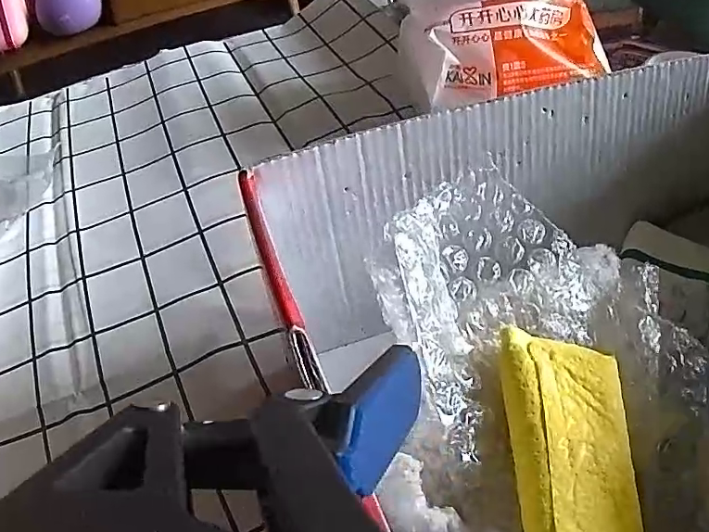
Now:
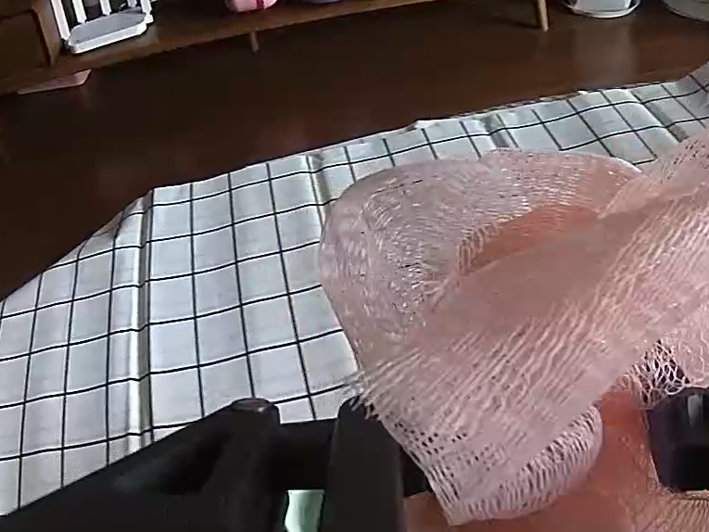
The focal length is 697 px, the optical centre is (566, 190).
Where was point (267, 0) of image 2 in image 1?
[16, 38]
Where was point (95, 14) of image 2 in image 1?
out of view
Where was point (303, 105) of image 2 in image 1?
hidden
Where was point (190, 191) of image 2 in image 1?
out of view
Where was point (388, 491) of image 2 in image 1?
on the gripper
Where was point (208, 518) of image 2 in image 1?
on the gripper
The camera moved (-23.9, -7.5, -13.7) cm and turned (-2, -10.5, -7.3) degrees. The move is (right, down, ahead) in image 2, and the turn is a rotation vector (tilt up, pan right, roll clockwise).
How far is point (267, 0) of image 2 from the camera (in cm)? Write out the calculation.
Same point in image 1: (16, 38)
Lens distortion: too large to triangulate
Depth by eye: about 146.9 cm
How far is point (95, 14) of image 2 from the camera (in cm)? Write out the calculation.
Same point in image 1: out of view, so can't triangulate
Depth by eye: about 141.8 cm
